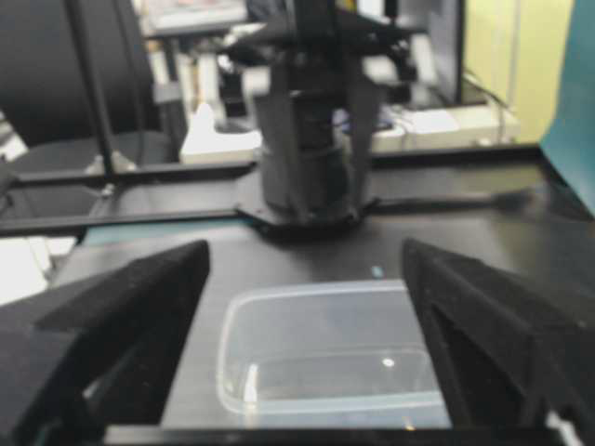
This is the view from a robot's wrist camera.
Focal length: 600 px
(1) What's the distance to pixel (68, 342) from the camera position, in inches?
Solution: About 3.4 in from the camera.
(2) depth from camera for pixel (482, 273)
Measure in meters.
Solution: It's roughly 0.117 m from the lens.
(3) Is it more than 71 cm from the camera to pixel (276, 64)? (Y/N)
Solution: N
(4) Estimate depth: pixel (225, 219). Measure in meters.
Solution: Looks like 0.708 m.
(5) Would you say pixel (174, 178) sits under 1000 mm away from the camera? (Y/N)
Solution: Y
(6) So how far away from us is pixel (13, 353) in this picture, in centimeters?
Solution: Depth: 8.3 cm.
